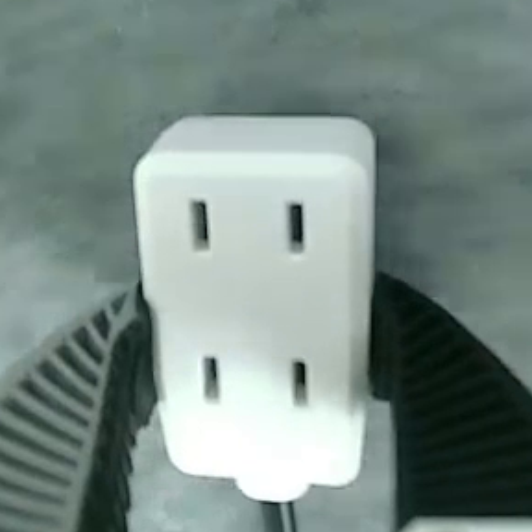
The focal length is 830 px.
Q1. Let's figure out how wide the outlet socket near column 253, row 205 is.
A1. 3 cm

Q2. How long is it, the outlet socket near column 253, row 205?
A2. 5 cm

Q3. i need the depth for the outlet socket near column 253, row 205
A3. 10 cm

